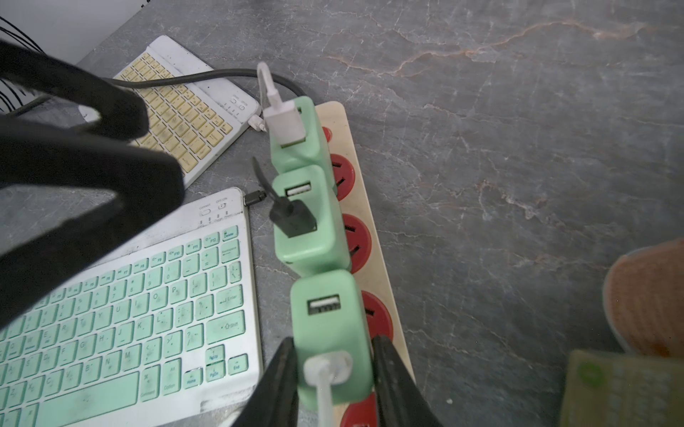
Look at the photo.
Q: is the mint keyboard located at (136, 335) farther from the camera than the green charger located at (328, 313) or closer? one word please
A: farther
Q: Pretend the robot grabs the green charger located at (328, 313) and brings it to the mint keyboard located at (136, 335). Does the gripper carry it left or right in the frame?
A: left
